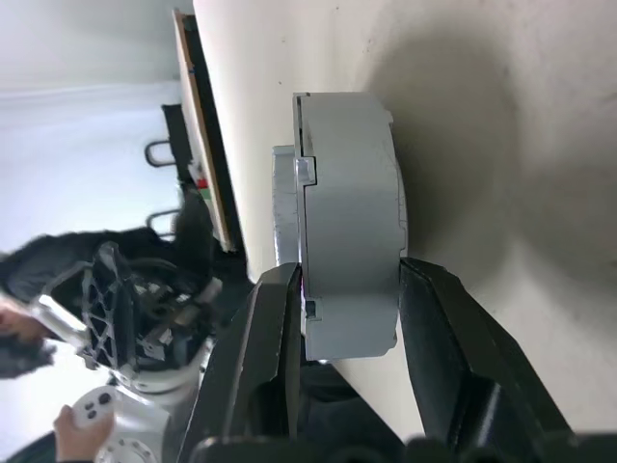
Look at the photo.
Operator: Guess how far the motor housing at x=351, y=222 is from the lens. Report lengths in m. Number only.
Robot: 0.091
Operator: What's the depth of the surface at x=372, y=325 in this frame (m)? Number only.
Robot: 0.101
Operator: What's the camera's distance to the surface at x=513, y=132 (m)? Number only.
Robot: 0.092
Operator: Please report the distance between the lens and the surface at x=307, y=223. Report lengths in m. Number only.
Robot: 0.092
Operator: Need depth of the surface at x=312, y=183 from the camera. Report lengths in m. Number only.
Robot: 0.092
Operator: How far from the camera would you say the surface at x=568, y=190 is (m)? Number only.
Robot: 0.083
